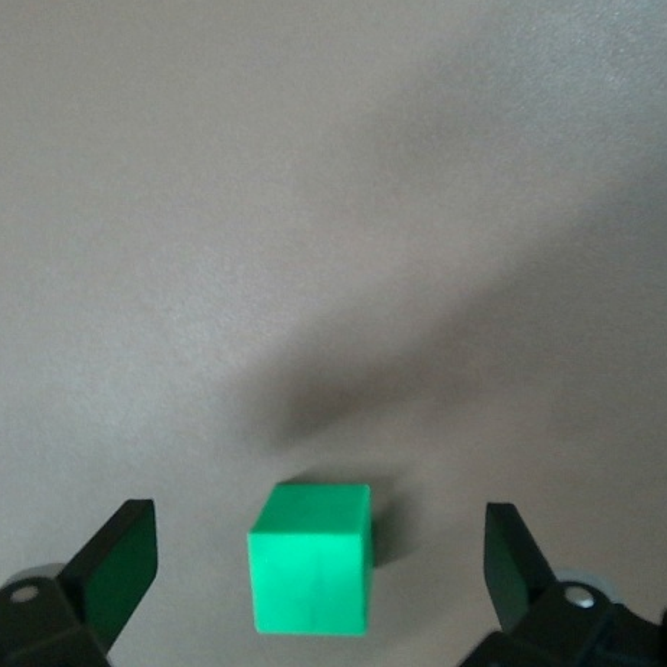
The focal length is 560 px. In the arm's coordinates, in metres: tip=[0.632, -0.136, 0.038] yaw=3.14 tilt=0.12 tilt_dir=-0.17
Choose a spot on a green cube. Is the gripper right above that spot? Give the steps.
Green cube: at (309, 540)
Spot straight below the gripper: (335, 502)
Offset right in the picture ≈ -0.007 m
Offset up in the picture ≈ -0.007 m
Picture right, in the arm's axes = (cos(yaw), sin(yaw)) = (cos(3.14), sin(3.14)) = (-1.000, 0.002)
Picture up, in the arm's axes = (-sin(yaw), cos(yaw)) = (-0.002, -1.000)
Move = offset right * picture right + offset up * picture up = -0.007 * (-1.000, 0.002) + (-0.007) * (-0.002, -1.000) = (0.007, 0.007) m
Goal = tip + move = (0.632, -0.136) + (0.007, 0.007) = (0.639, -0.129) m
Distance to move = sqrt(0.007^2 + 0.007^2) = 0.010 m
Lined up (within 0.02 m)? 0.010 < 0.02, so yes
